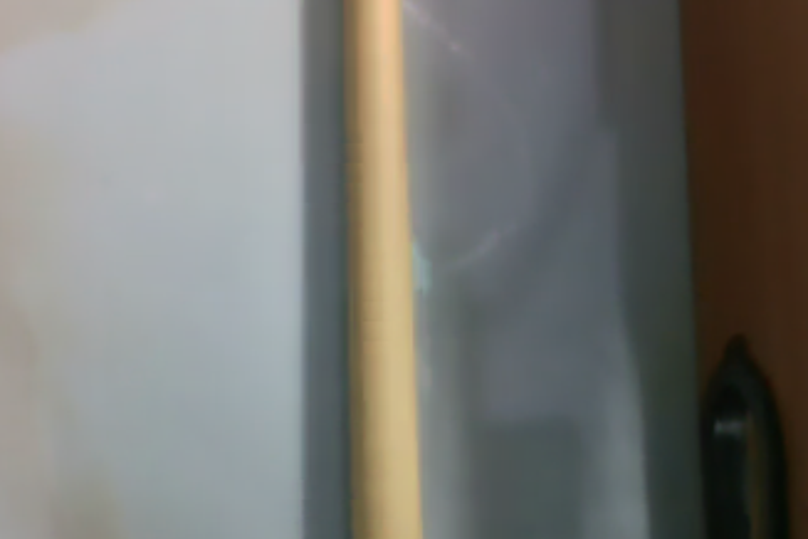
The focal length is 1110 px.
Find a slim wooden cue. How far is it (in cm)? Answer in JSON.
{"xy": [389, 513], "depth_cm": 22.5}
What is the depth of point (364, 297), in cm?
22.5
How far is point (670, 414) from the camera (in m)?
0.26
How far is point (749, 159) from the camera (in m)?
0.22
